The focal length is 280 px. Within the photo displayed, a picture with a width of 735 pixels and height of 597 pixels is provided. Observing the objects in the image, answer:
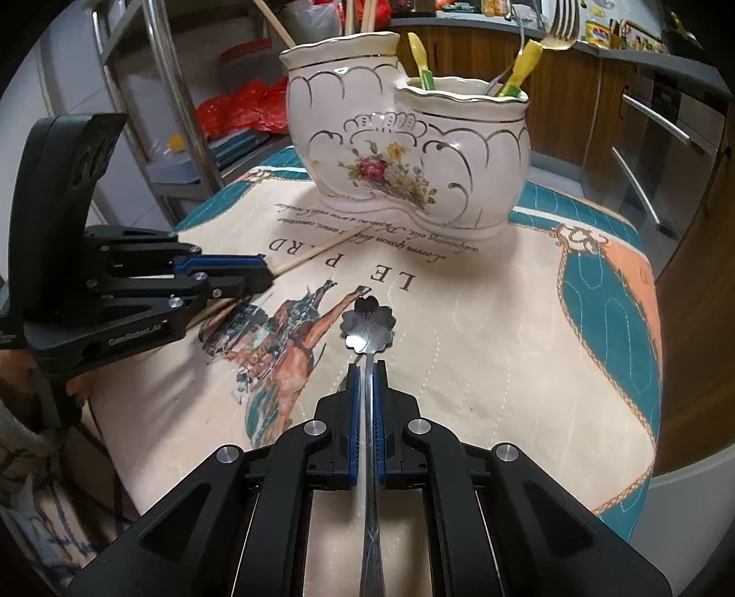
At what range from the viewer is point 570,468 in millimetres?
85

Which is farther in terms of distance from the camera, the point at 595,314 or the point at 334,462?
the point at 595,314

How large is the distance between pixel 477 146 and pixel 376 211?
0.329 feet

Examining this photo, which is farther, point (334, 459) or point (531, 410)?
point (531, 410)

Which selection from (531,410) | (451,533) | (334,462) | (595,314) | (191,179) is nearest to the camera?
(451,533)

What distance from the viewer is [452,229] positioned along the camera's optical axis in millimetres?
174

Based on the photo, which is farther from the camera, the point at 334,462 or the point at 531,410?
the point at 531,410

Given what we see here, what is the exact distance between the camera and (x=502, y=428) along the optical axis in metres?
0.105

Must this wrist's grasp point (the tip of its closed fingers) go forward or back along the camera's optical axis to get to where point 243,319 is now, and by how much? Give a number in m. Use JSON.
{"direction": "forward", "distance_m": 0.028}

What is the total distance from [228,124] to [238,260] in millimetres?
481

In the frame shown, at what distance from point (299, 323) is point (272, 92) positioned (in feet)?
2.032

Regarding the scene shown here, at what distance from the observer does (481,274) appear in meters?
0.160

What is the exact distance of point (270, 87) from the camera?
0.489 meters

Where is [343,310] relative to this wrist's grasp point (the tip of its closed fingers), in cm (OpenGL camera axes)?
(-1.5, 3.3, -2.5)

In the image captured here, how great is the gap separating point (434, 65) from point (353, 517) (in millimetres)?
1642

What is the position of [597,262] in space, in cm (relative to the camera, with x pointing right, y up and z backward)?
(16.4, 2.9, -15.2)

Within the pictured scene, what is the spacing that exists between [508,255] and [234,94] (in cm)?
69.7

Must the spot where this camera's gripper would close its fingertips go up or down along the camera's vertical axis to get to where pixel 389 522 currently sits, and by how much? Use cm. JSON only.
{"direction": "down", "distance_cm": 5.0}

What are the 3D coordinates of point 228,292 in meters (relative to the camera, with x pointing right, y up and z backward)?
(-0.078, 0.006, -0.145)

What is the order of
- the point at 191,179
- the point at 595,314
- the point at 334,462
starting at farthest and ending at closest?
the point at 191,179
the point at 595,314
the point at 334,462

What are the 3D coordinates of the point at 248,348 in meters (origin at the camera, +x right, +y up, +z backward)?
(-0.066, -0.025, -0.145)

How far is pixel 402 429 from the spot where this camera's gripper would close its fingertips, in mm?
49

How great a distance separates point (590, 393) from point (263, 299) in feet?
0.632

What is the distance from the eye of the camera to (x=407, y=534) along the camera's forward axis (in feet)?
0.273

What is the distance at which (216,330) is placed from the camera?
0.509 ft

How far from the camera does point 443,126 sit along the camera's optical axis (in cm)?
12.1

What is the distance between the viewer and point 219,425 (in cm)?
11.8
